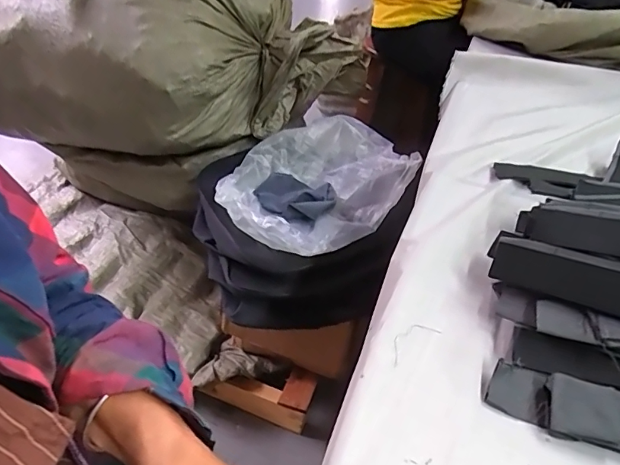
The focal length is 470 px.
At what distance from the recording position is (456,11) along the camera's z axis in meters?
1.411

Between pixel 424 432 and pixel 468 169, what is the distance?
44.5 cm

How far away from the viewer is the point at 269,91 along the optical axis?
46.62 inches

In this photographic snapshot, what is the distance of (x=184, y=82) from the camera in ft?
3.328

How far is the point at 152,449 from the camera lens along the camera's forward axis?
0.795 feet

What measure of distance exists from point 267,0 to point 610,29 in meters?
0.790

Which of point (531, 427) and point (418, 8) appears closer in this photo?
point (531, 427)

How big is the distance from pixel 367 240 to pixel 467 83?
392 millimetres

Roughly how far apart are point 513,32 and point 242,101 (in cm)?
67.6

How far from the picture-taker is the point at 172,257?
1434 mm

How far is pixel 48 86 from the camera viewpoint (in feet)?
3.564

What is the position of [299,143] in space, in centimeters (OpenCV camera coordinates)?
(-2.5, -20.5, 108.4)

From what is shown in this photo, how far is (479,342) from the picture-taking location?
0.447 metres

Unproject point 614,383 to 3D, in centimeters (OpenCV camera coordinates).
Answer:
(25.3, 12.5, 38.9)

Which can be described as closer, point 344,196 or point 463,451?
point 463,451

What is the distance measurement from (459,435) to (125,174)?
45.73 inches

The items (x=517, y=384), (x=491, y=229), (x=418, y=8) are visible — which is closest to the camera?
(x=517, y=384)

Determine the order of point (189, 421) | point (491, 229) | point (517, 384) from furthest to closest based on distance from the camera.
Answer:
1. point (491, 229)
2. point (517, 384)
3. point (189, 421)

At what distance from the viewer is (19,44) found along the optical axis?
1056 millimetres

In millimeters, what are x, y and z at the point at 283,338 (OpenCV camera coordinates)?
(-60, 241, 1061)

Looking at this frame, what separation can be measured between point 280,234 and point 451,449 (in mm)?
516

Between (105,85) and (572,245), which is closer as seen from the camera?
(572,245)

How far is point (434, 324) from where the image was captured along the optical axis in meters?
0.458
